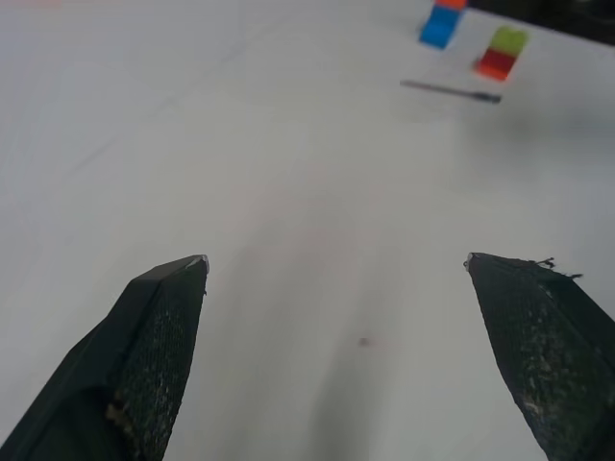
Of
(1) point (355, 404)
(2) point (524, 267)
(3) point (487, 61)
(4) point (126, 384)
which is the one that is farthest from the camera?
(3) point (487, 61)

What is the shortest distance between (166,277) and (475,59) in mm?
503

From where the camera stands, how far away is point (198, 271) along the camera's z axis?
9.3 cm

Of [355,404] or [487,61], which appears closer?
[355,404]

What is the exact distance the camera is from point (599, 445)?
0.201 feet

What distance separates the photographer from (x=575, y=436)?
6.4cm

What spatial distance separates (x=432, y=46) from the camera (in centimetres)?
47.1

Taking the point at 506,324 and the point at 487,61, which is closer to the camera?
the point at 506,324

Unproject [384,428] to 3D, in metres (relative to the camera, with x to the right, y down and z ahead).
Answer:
(0.036, 0.092, 0.176)

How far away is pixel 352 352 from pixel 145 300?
14.8 cm

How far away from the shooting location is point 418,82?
41.2 centimetres

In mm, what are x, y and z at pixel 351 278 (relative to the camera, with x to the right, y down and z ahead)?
(26, 27, 226)

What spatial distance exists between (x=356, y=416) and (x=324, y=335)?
0.140 ft

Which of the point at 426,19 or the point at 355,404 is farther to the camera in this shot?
the point at 426,19

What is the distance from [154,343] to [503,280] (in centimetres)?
7.5

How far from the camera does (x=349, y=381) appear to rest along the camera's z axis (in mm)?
189

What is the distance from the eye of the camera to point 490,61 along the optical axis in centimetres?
42.0

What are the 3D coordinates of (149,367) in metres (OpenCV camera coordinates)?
(-0.028, 0.024, 0.067)

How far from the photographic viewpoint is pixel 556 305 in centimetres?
6.8

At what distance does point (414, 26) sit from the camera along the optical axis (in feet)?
1.656

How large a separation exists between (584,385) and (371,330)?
0.487 feet

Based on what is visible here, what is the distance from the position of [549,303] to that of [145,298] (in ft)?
0.246

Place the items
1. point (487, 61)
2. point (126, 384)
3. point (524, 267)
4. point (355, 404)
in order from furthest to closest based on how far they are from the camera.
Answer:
point (487, 61) → point (355, 404) → point (524, 267) → point (126, 384)
